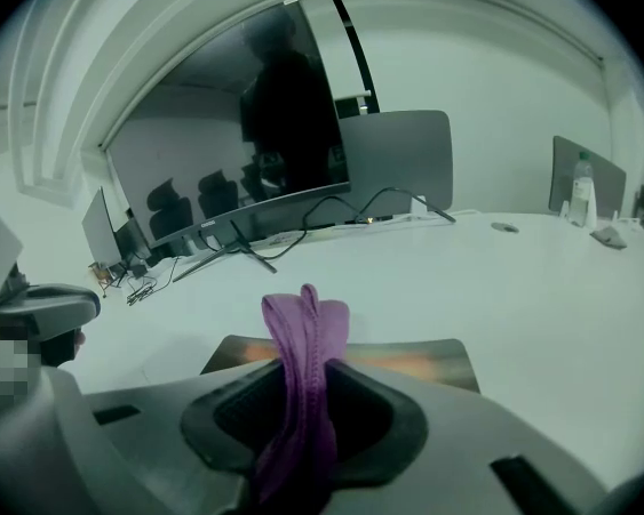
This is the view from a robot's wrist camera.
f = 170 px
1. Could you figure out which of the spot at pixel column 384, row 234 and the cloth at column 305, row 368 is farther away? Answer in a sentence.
From the camera's viewpoint, the farther of the spot at pixel column 384, row 234 and the cloth at column 305, row 368 is the spot at pixel column 384, row 234.
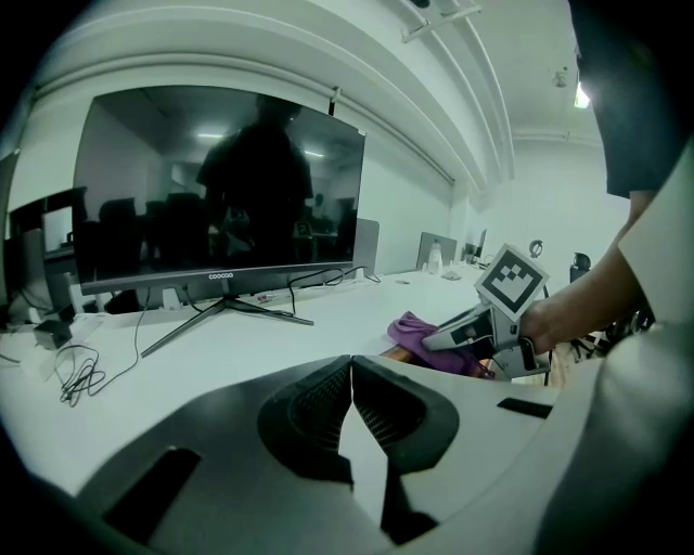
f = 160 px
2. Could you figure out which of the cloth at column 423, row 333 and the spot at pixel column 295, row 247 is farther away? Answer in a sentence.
From the camera's viewpoint, the farther of the cloth at column 423, row 333 and the spot at pixel column 295, row 247 is the spot at pixel column 295, row 247.
